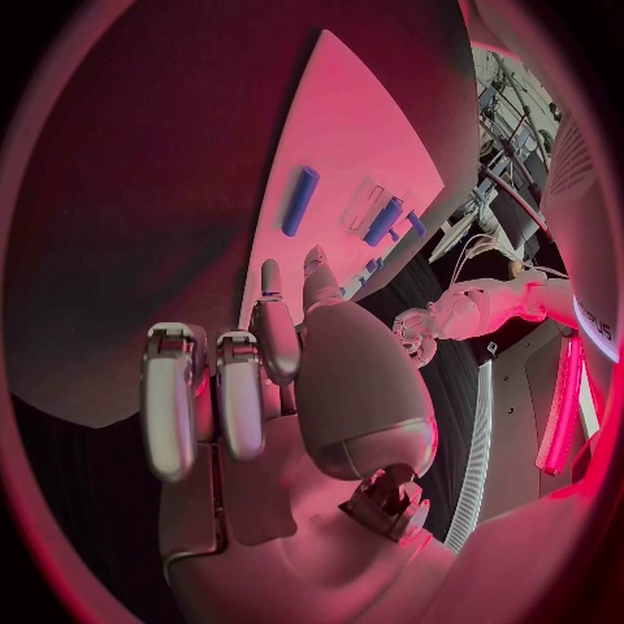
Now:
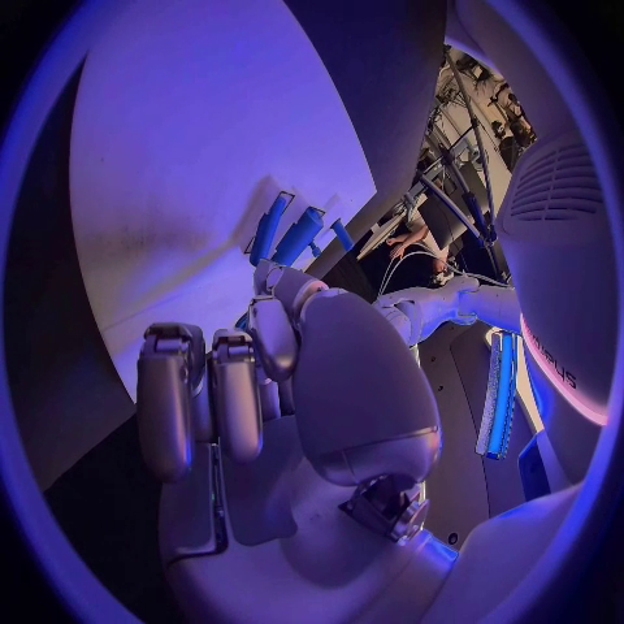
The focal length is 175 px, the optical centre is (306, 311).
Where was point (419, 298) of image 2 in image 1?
[488, 288]
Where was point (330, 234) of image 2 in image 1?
[407, 224]
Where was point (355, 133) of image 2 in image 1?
[420, 141]
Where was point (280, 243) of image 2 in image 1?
[372, 224]
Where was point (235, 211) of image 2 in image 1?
[347, 196]
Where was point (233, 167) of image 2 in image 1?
[350, 167]
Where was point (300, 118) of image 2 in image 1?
[386, 137]
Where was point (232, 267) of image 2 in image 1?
[336, 240]
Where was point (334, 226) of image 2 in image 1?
[410, 217]
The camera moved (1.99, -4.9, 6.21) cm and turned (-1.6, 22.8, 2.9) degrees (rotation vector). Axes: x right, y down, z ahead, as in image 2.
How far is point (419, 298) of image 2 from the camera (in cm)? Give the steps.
Match in image 1: (488, 288)
Lens distortion: too large to triangulate
Estimated depth ≈ 37.9 cm
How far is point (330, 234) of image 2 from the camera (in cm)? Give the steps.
Match in image 1: (407, 224)
Lens distortion: too large to triangulate
Estimated depth ≈ 30.9 cm
